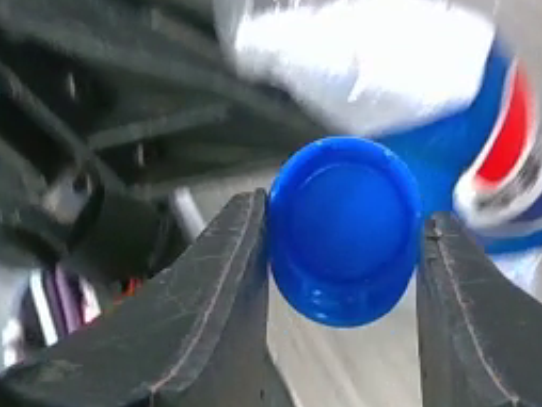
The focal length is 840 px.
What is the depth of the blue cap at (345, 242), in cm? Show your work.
Real span: about 3.2 cm
Endpoints: (345, 137), (345, 327)
Span in pixels = 327 - 137 = 190 px
Distance = focal length * real span / span in pixels = 840 * 3.2 / 190 = 14.1 cm
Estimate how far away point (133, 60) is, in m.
0.20
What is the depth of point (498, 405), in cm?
6.2
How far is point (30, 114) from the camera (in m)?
0.22
